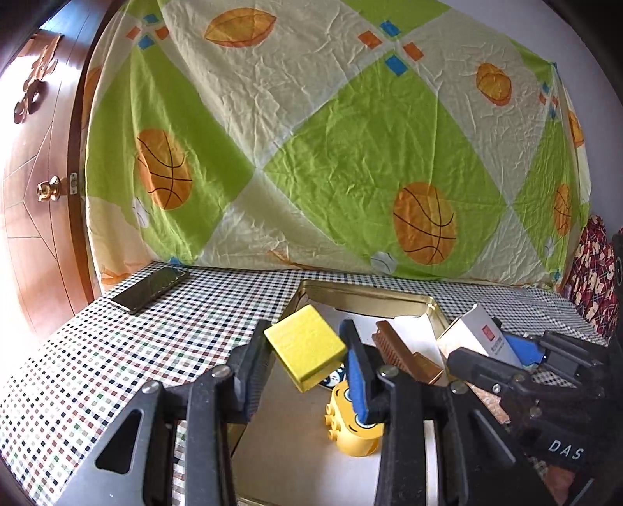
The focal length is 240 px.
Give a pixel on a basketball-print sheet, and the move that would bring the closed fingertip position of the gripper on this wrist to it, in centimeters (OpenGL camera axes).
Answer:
(331,156), offset (4.5, 21.8, -23.6)

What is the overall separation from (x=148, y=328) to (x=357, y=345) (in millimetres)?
292

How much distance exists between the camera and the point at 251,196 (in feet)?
1.352

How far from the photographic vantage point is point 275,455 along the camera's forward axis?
0.134 metres

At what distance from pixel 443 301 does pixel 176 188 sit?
55.0 cm

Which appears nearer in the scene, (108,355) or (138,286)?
(108,355)

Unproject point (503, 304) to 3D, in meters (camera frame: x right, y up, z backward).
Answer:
(0.442, -0.085, -0.386)

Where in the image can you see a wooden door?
[31,187]

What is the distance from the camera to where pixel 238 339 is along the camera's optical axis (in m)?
0.276

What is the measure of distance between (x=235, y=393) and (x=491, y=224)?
566 millimetres

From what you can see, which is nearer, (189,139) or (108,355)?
(108,355)

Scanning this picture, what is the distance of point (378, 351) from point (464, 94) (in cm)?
53.2

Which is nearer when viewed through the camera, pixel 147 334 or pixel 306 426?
pixel 306 426

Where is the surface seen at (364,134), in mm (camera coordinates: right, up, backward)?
(101, 223, -350)

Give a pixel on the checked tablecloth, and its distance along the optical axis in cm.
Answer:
(117, 350), 21.0 cm

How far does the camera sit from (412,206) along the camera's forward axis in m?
0.396

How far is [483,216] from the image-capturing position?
1.303 ft

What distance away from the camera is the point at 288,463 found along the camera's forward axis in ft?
0.424

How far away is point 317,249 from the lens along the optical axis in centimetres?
45.8

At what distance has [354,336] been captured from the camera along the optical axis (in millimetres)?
101
